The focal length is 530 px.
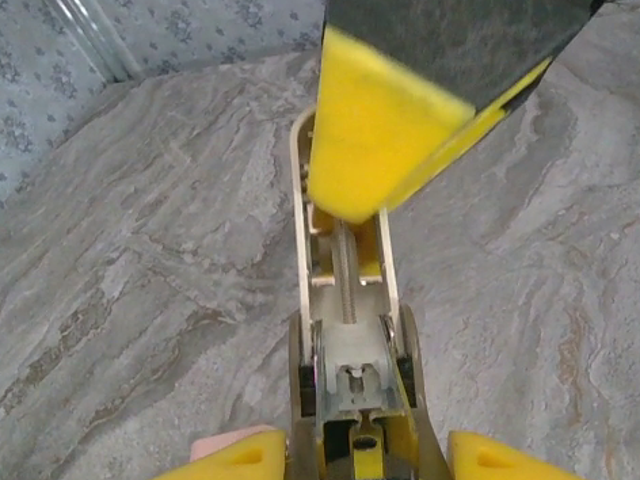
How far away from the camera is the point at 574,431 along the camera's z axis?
27.4cm

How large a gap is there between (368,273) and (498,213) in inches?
11.88

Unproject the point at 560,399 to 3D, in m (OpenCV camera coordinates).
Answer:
(0.137, 0.091, 0.288)

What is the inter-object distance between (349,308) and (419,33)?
5.7cm

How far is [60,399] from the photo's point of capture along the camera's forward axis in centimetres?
42.2

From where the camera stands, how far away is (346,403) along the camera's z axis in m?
0.088

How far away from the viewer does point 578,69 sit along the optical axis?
47.5cm

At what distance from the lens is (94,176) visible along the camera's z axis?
25.15 inches

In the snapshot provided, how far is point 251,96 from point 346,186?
54.9cm

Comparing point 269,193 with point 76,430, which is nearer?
point 76,430

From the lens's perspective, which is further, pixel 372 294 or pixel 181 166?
pixel 181 166

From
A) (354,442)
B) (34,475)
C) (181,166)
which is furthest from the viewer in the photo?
(181,166)

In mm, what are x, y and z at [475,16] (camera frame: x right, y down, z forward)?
(29, -41, 99)

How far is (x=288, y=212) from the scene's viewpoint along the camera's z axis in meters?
0.479

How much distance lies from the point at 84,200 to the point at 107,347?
233 millimetres

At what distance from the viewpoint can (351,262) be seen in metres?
0.120

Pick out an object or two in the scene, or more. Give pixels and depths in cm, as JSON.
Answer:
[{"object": "stapler", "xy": [351, 349], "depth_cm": 10.5}]

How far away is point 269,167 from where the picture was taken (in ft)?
1.753
